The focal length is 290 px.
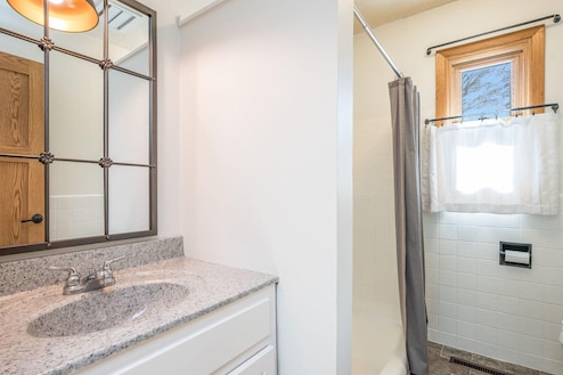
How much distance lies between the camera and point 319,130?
1.04 m

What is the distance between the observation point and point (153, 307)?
1031mm

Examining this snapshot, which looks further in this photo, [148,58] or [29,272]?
[148,58]

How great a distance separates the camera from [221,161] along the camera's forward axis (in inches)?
51.4

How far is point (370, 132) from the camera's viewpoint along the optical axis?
2571mm

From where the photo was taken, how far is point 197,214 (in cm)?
139

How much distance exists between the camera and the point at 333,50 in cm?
102

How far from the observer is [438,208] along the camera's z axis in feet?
7.25

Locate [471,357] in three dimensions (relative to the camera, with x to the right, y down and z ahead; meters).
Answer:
(1.34, 1.22, 2.13)

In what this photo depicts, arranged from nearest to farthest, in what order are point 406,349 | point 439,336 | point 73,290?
1. point 73,290
2. point 406,349
3. point 439,336

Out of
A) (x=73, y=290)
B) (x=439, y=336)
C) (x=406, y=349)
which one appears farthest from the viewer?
(x=439, y=336)

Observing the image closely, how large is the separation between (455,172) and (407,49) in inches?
42.1

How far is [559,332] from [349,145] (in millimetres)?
2047

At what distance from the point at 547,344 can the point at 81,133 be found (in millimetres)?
2919

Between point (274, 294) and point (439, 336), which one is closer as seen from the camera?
point (274, 294)

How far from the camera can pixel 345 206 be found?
1.05 meters

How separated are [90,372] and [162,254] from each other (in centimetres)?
79

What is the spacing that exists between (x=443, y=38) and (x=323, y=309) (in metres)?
2.31

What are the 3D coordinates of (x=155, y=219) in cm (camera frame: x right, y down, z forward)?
(-61, 16, 133)

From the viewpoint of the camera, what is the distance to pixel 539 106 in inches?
77.8

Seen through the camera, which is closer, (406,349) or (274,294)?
(274,294)

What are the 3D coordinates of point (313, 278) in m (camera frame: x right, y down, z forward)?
(0.11, 0.33, 1.04)

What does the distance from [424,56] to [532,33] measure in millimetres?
621
